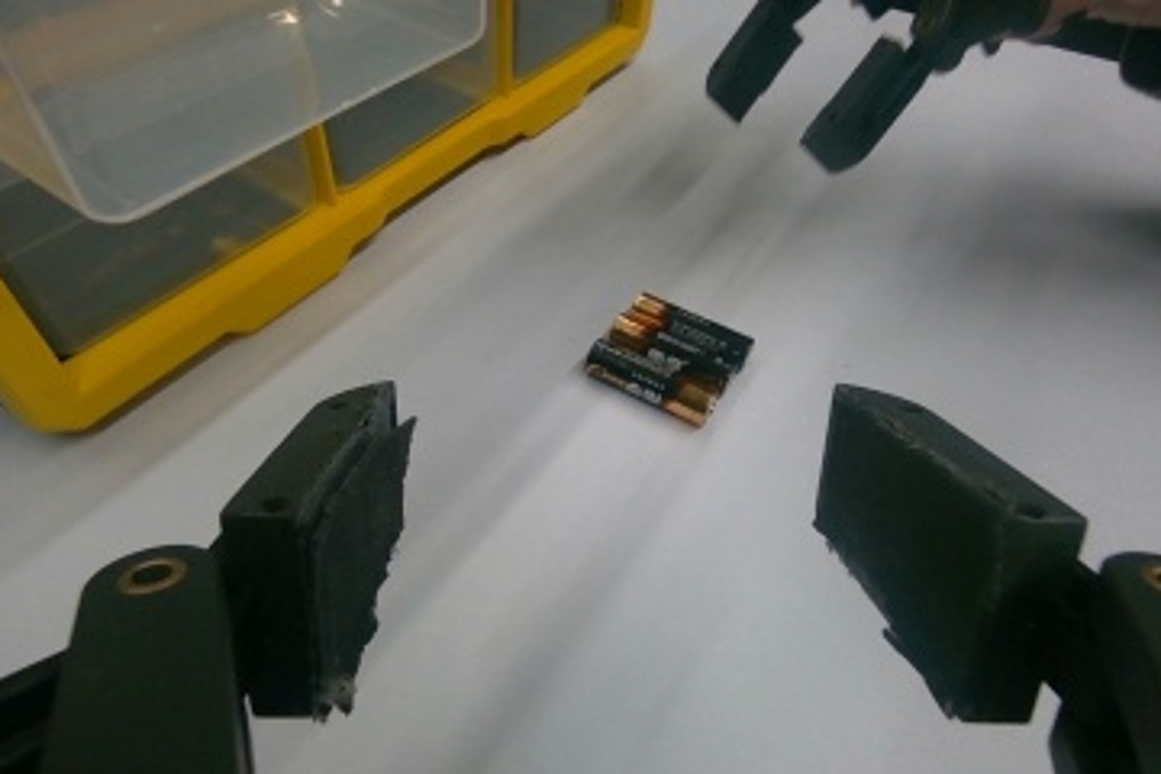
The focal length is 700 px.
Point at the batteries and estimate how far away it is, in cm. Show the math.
Location: (672, 359)
Edges: (610, 329), (726, 384)
Size in the image = sqrt((726 - 610)^2 + (384 - 329)^2) = 128 px
True size ≈ 4.9 cm
Distance from the camera = focal length * true size / size in the image = 700 * 4.9 / 128 = 26.8 cm
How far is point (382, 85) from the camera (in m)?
0.167
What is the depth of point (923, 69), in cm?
21.8
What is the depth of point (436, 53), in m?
0.179
